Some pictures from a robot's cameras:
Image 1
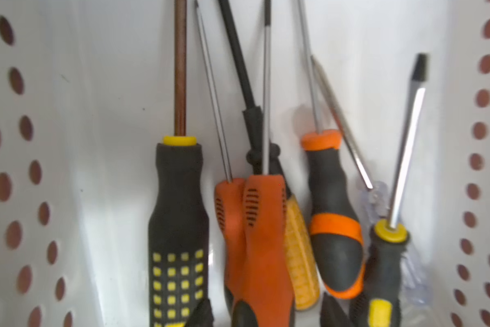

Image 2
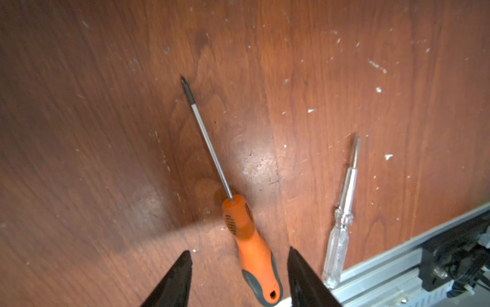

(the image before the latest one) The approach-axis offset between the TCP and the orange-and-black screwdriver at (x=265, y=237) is 2.4cm.
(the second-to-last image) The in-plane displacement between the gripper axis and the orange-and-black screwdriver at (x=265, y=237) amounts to 0.1cm left and 0.7cm up.
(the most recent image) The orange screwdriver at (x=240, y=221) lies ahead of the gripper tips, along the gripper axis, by 2.2cm.
